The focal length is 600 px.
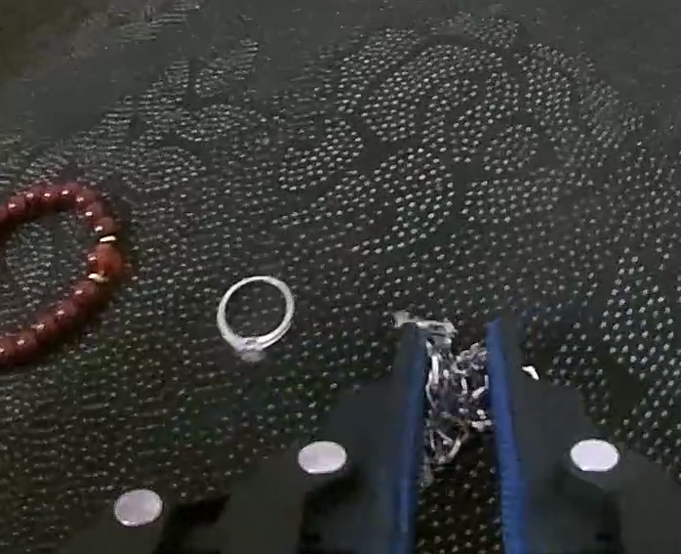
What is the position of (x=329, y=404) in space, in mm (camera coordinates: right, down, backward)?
(-3, 28, -134)

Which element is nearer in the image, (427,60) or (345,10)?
(427,60)

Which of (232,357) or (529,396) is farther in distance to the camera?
(232,357)

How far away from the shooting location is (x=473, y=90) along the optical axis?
0.569 ft

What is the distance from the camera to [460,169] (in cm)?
15.9

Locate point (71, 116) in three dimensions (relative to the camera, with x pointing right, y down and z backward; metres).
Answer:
(-0.101, -0.054, -0.201)

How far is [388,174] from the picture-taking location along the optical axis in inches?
6.40

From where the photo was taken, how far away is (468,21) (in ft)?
0.63

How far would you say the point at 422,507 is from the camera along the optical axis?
4.66 inches

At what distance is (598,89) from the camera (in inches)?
6.53

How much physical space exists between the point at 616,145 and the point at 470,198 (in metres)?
0.05

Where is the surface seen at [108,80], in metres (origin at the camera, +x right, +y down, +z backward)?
(-0.090, -0.070, -0.208)

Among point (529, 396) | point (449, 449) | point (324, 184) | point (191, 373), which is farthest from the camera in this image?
point (324, 184)

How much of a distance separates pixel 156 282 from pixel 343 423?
3.33 inches

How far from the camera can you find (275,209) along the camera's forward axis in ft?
0.54

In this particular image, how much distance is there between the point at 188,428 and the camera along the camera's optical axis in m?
0.14

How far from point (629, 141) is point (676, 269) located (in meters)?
0.04

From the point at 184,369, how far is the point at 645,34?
7.08 inches

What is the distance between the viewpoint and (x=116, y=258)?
0.16m

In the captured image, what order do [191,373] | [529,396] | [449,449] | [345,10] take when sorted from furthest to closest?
1. [345,10]
2. [191,373]
3. [449,449]
4. [529,396]

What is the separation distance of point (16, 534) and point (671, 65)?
23.9 centimetres

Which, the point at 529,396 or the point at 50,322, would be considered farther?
the point at 50,322

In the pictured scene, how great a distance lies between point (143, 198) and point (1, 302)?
0.186 ft
